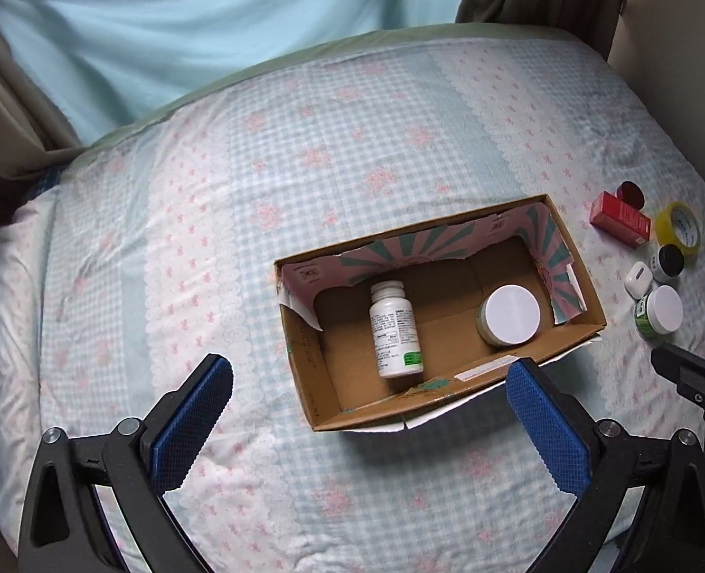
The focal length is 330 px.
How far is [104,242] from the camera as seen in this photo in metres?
0.500

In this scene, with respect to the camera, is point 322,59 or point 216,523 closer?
point 216,523

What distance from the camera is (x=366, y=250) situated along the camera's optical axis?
32.7cm

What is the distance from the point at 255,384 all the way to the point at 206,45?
0.806 metres

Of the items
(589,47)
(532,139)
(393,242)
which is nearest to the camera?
(393,242)

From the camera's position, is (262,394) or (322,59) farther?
(322,59)

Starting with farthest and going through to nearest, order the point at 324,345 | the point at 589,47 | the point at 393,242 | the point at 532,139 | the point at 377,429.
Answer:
the point at 589,47 → the point at 532,139 → the point at 324,345 → the point at 393,242 → the point at 377,429

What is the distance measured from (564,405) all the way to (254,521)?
0.422 meters

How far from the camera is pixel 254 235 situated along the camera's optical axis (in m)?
0.465

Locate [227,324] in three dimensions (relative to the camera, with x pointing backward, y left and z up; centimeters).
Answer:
(-43.0, 17.5, -5.4)

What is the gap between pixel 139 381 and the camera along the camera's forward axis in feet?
1.364

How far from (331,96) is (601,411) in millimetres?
665

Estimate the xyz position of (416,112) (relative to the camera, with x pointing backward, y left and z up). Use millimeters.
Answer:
(-492, -108, 297)

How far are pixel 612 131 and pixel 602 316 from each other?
432 millimetres

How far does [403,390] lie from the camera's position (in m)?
0.357

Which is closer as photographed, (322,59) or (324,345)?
(324,345)

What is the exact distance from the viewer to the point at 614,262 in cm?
35.8

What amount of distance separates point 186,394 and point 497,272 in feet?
1.248

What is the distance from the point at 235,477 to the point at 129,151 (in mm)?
695

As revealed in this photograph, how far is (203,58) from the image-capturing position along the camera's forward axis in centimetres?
63.1

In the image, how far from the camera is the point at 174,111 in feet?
1.884

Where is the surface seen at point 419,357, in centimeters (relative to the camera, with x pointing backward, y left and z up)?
(-33.5, -7.0, -7.6)

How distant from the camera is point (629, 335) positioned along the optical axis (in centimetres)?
32.2
